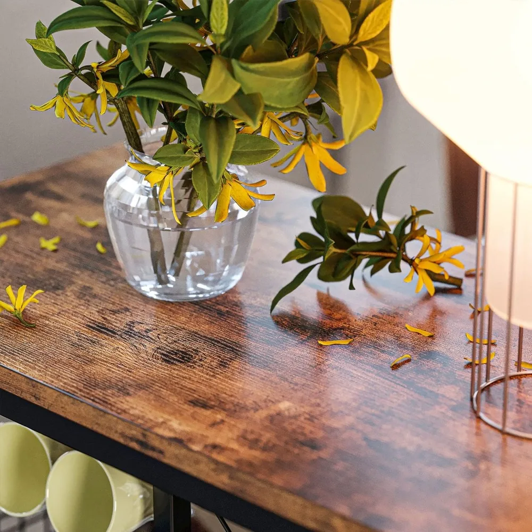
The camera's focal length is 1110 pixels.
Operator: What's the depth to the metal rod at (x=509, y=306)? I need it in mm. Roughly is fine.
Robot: 862 millimeters
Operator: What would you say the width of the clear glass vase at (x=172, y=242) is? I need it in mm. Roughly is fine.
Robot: 150 millimeters
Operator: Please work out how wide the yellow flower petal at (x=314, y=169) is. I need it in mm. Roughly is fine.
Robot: 12 millimeters
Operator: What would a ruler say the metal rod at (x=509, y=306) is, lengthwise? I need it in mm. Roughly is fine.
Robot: 191 millimeters
